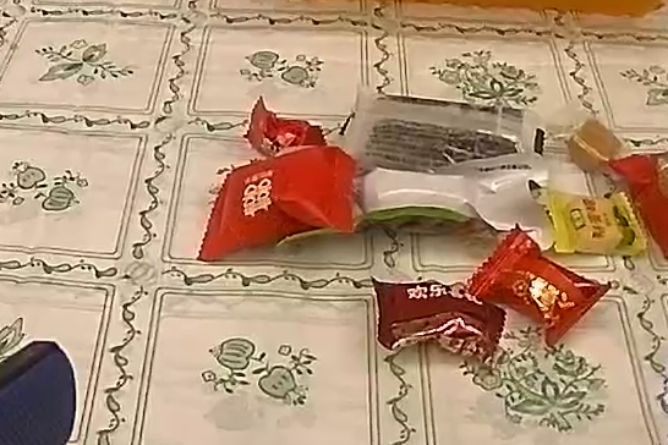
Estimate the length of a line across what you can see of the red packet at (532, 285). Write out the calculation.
True span ≈ 4.3 cm
Edges: (488, 257), (580, 316)
Span in pixels = √((580 - 488)² + (316 - 257)²) = 109 px
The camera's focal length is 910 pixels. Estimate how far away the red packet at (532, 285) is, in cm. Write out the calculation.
Depth = focal length × true span / span in pixels = 910 × 4.3 / 109 = 35.9 cm
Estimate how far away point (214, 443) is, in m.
0.294
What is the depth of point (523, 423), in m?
0.309
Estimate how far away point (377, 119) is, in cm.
39.8
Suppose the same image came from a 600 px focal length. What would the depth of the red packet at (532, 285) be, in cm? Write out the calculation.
Depth = focal length × true span / span in pixels = 600 × 4.3 / 109 = 23.7 cm
